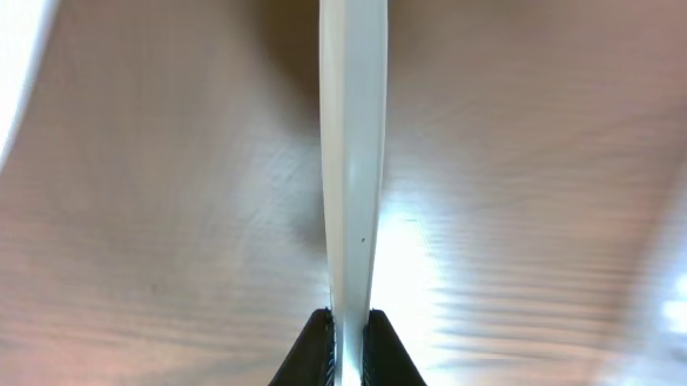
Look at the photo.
- nearer item, the point at (305, 188) vs the point at (74, 374): point at (305, 188)
- the point at (44, 327) camera depth (cm): 17.8
- farther from camera (the point at (369, 320) vs the point at (632, 303)): point at (632, 303)
